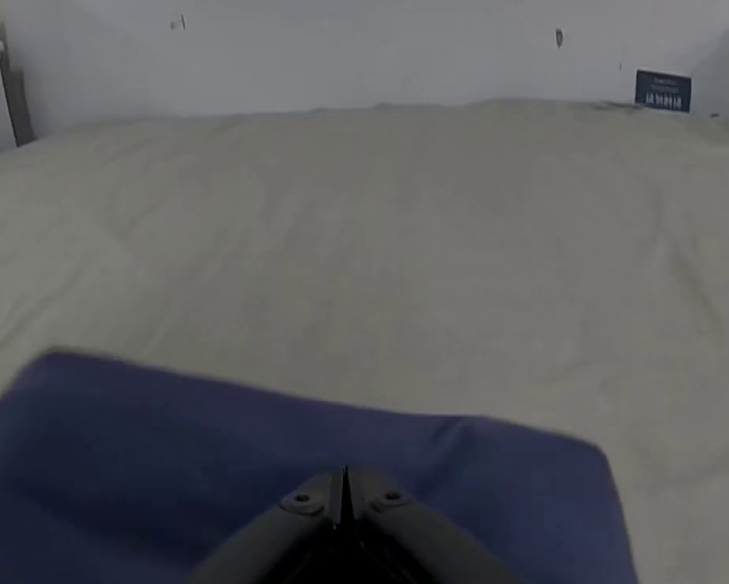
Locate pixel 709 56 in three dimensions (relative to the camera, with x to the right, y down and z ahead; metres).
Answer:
(0.929, -0.615, 0.860)

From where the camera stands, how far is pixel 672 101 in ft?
3.105

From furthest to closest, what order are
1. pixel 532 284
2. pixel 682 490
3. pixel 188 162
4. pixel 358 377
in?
pixel 188 162
pixel 532 284
pixel 358 377
pixel 682 490

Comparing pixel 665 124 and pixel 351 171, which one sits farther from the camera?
pixel 665 124

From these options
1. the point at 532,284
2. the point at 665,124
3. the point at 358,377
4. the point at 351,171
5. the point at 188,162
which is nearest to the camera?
the point at 358,377

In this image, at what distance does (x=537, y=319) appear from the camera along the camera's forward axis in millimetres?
251

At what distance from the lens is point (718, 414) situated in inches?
6.90

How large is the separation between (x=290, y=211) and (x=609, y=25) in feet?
3.320

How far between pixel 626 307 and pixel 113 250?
0.397 meters

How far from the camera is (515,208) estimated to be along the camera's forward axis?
38.8 cm

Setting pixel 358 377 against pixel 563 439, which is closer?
pixel 563 439

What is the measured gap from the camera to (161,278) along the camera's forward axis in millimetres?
306

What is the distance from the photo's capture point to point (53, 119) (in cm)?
115.7

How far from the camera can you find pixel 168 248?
0.346m

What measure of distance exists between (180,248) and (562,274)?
0.959 feet

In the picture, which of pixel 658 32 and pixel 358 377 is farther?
pixel 658 32

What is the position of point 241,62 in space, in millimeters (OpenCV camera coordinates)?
(-316, -590, 1038)

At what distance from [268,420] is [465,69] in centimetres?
104.4

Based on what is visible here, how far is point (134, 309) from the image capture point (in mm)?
273

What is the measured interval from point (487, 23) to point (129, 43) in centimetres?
96.3

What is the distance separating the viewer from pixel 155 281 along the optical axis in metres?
0.302

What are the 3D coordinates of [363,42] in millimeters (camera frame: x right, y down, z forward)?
(0, -606, 986)

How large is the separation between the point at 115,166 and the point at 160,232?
0.345 m
